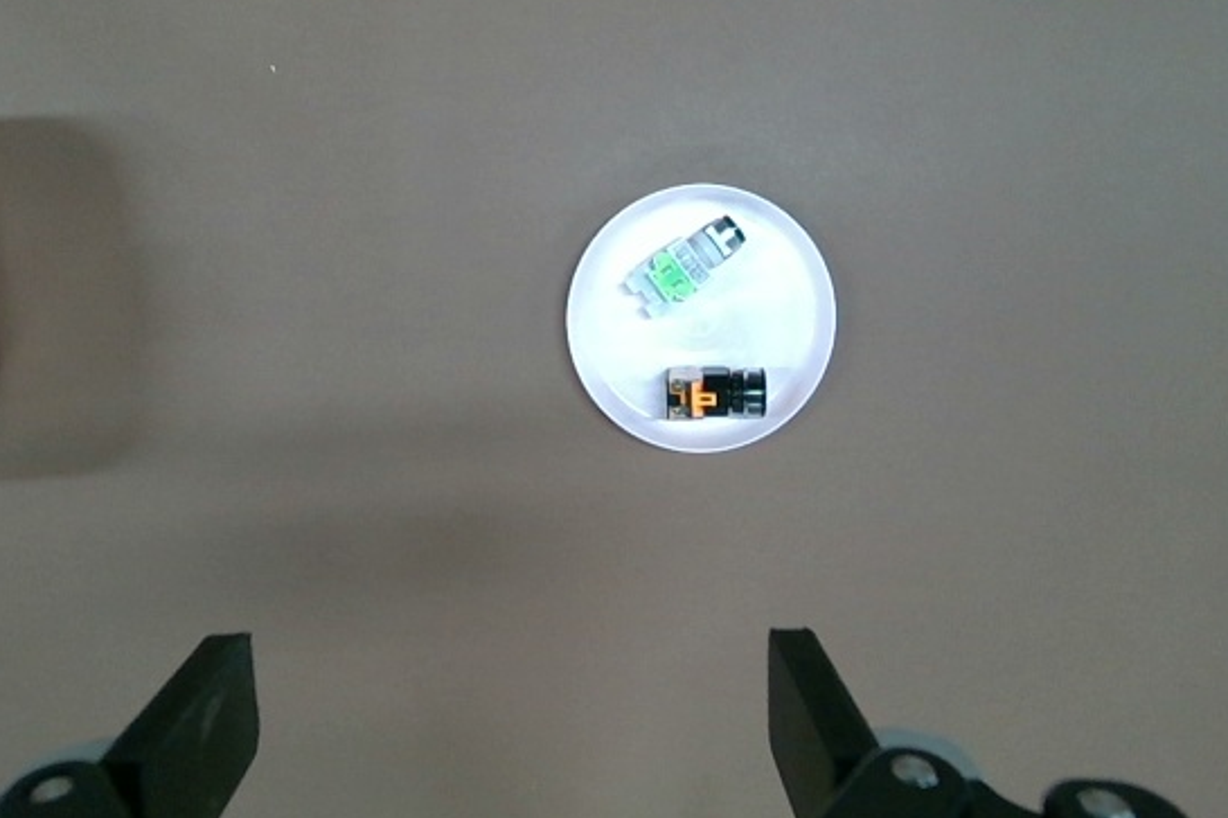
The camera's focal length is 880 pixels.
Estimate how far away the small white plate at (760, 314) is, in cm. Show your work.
Real size ≈ 18.5 cm
Edges: (566, 318), (834, 318)
Apparent size = 834 - 566 = 268 px
Depth = focal length · real size / apparent size = 880 · 18.5 / 268 = 60.7 cm
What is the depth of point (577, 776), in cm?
64.0
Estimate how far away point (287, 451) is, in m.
0.626
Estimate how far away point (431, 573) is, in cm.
63.1
